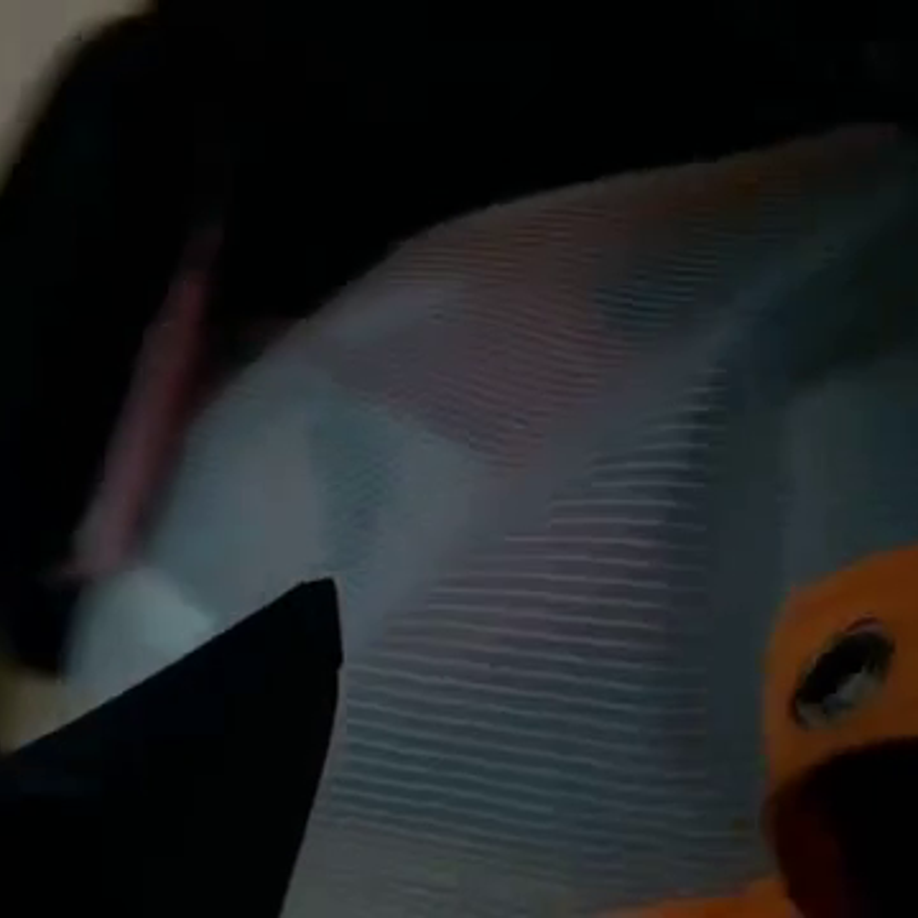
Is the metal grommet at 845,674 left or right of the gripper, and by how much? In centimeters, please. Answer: right by 2.8 cm
